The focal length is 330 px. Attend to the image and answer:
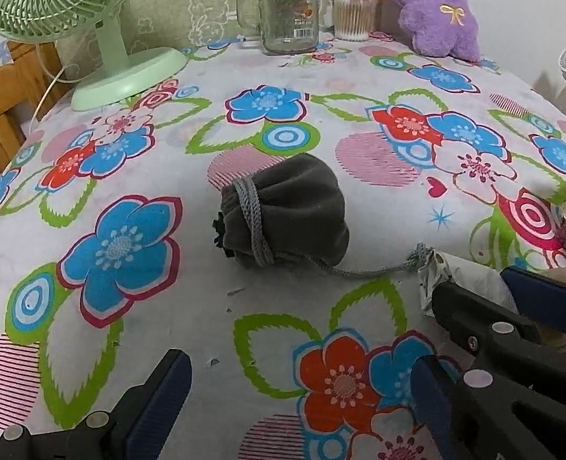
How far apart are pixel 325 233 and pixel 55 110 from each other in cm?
47.6

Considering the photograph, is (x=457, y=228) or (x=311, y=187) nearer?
(x=311, y=187)

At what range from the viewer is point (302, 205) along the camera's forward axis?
13.3 cm

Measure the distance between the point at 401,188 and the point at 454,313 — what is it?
0.105 m

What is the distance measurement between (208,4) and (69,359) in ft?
1.732

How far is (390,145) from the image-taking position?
0.735 feet

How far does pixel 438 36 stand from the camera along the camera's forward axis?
369mm

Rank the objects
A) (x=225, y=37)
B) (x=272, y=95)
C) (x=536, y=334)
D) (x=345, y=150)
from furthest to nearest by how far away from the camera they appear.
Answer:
(x=225, y=37), (x=272, y=95), (x=345, y=150), (x=536, y=334)

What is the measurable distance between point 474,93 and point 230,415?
15.05 inches

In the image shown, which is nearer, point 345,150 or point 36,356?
point 36,356

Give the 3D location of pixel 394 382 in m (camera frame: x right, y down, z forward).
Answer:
(0.044, 0.060, 0.114)

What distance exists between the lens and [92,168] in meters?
0.241

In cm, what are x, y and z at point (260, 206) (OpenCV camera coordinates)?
(-0.9, -1.0, 13.2)

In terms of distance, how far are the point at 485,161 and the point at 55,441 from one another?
0.288m

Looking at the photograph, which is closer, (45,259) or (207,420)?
(207,420)

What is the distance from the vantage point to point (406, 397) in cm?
10.9

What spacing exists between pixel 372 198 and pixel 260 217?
83 millimetres

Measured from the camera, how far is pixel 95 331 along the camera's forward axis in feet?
0.455

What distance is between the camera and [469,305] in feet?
0.326

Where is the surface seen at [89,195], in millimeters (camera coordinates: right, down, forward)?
(-145, -30, 214)

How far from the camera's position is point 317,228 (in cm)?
13.0

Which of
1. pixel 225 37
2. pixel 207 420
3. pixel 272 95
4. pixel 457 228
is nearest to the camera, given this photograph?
pixel 207 420

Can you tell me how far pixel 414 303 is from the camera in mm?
138
